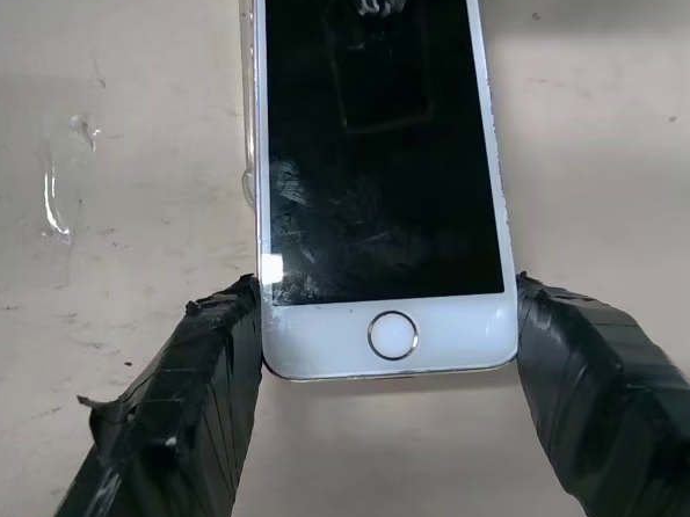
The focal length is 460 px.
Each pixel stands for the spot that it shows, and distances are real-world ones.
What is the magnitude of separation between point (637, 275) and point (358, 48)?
0.09 metres

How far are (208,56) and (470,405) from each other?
11.1cm

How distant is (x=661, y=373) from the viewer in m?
0.06

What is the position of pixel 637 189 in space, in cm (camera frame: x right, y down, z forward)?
(7.6, -1.8, 11.8)

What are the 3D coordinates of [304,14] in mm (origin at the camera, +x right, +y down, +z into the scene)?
(-10, -59, 110)

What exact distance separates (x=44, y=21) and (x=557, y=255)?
0.491 ft

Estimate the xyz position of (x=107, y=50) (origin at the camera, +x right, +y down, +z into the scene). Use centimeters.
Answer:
(-6.4, -5.6, 12.2)

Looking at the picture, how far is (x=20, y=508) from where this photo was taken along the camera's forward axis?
0.343 ft

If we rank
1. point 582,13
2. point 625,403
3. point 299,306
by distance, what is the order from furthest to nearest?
point 582,13
point 299,306
point 625,403

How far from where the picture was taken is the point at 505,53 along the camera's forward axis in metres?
0.12

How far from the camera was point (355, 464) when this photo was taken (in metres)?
0.11

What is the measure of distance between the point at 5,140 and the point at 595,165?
0.15m

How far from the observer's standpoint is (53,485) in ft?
0.34

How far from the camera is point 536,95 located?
120 mm

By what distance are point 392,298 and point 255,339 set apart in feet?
0.10

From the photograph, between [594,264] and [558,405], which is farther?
[594,264]

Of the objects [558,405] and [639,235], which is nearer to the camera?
[558,405]

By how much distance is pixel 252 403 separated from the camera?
89mm

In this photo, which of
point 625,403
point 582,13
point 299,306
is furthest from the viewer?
point 582,13

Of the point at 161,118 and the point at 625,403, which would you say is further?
the point at 161,118

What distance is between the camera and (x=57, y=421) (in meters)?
0.11

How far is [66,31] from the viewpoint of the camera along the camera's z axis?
12.3 centimetres

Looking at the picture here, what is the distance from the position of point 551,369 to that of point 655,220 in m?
0.06
